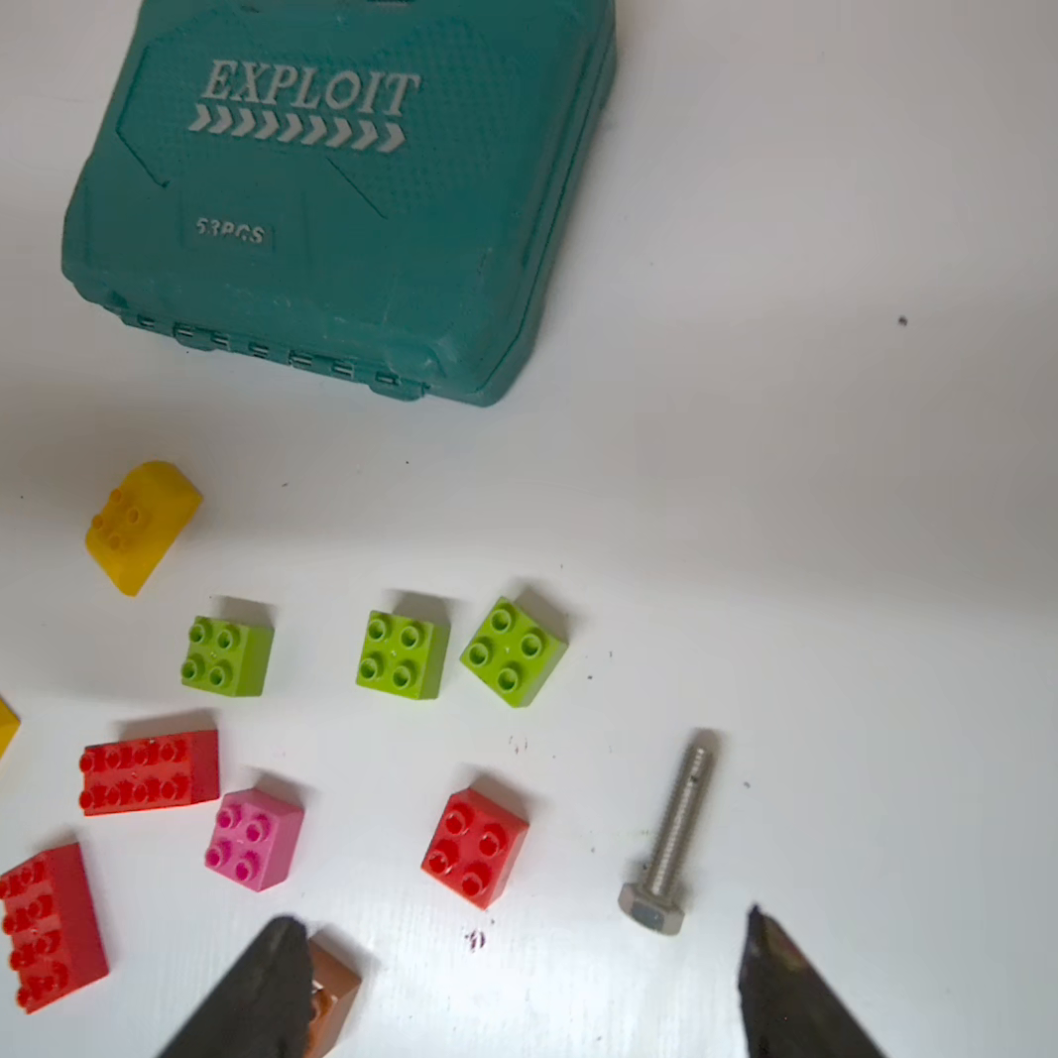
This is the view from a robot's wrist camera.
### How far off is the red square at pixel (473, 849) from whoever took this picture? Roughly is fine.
27 centimeters

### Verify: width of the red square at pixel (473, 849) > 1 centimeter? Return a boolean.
true

